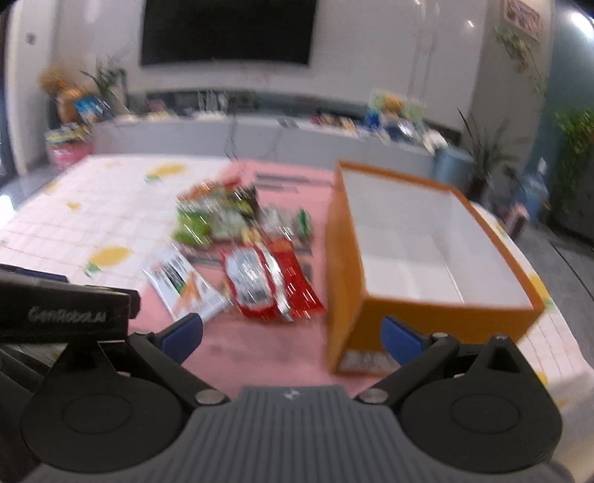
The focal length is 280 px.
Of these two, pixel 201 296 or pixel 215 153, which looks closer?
pixel 201 296

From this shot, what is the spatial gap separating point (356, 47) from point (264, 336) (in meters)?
1.809

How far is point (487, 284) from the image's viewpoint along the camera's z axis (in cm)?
29.7

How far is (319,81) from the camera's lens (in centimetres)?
155.8

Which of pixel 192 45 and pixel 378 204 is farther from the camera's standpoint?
pixel 192 45

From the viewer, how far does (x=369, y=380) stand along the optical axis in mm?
255

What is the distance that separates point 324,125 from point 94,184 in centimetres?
145.7

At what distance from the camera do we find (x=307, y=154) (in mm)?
1614

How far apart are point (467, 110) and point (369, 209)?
1.802 m

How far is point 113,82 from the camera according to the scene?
1494 millimetres

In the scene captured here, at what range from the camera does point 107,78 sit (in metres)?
1.447

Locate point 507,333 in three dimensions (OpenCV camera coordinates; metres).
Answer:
(0.222, 0.086, 0.215)

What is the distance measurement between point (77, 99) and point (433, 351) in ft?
8.200

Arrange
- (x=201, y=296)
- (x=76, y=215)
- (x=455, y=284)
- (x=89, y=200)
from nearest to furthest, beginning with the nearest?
(x=201, y=296) → (x=455, y=284) → (x=76, y=215) → (x=89, y=200)

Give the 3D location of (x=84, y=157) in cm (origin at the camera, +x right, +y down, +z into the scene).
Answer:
(-156.5, -69.7, 156.5)

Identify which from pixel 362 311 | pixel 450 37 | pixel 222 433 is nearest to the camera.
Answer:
pixel 222 433

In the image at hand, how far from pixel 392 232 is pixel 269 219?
221 millimetres

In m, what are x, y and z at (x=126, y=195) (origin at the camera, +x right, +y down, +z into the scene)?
(-0.350, -0.116, 0.502)

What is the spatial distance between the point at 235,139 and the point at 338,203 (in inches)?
56.31

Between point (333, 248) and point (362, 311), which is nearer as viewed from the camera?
point (362, 311)

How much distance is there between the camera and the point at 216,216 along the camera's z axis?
1.323ft

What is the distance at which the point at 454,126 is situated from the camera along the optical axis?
5.300 feet

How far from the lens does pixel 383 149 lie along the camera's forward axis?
60.77 inches
